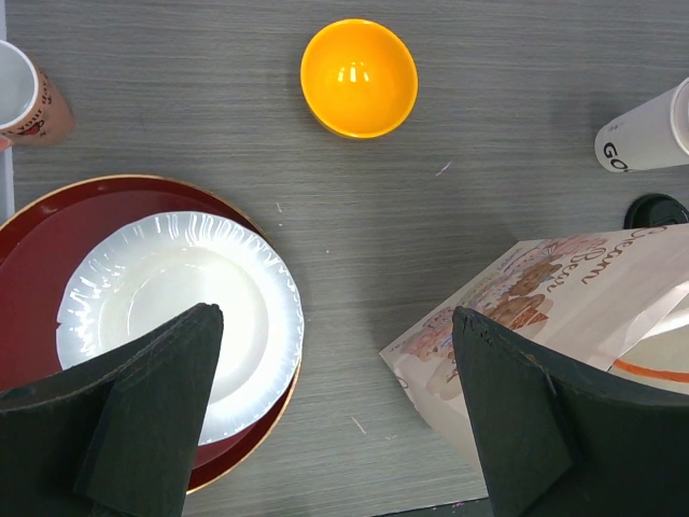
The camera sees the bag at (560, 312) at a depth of 267 millimeters.
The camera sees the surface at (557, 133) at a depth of 498 millimeters.
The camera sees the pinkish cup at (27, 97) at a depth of 331 millimeters.
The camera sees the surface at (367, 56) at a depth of 418 millimeters.
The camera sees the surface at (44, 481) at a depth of 62 millimeters.
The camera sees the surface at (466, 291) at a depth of 454 millimeters.
